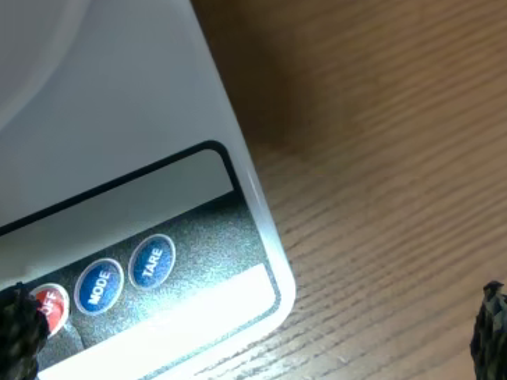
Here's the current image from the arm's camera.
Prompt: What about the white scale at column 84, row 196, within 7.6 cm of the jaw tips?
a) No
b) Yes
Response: b) Yes

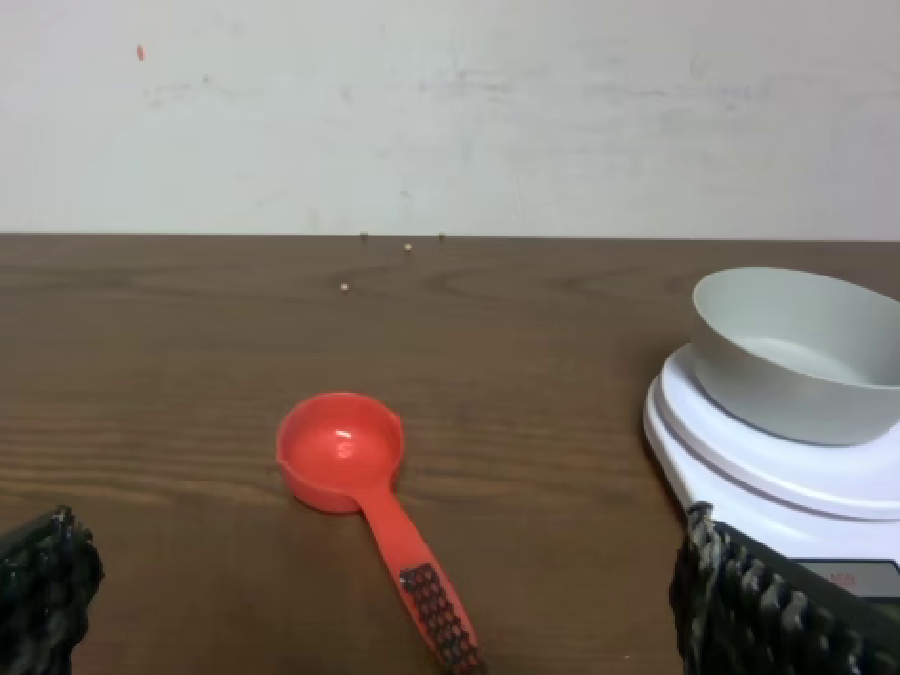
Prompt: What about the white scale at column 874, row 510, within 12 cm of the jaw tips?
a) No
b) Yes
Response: a) No

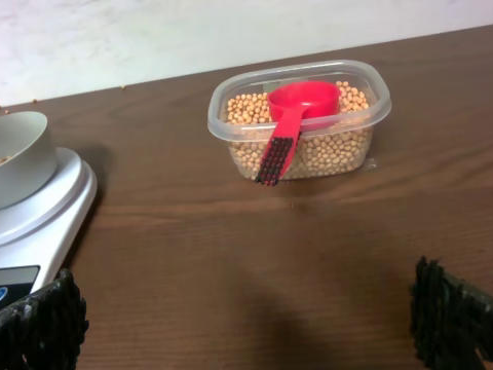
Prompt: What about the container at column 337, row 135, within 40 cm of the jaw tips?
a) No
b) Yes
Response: b) Yes

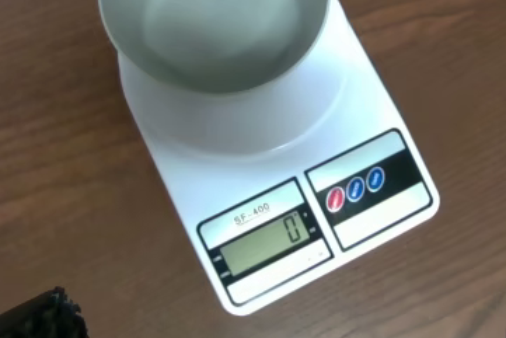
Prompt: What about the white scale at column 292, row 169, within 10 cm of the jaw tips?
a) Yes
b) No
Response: b) No

